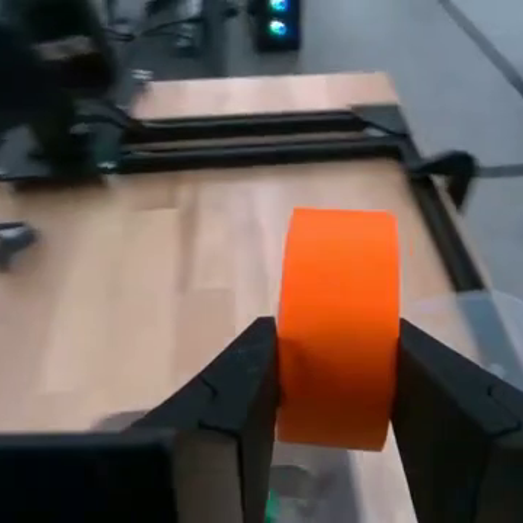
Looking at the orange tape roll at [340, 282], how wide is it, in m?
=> The orange tape roll at [340, 282]: about 0.024 metres.
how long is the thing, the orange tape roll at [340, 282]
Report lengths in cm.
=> I'd put the orange tape roll at [340, 282] at 5.4 centimetres.
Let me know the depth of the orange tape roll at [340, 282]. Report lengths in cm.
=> Close to 9.9 centimetres.
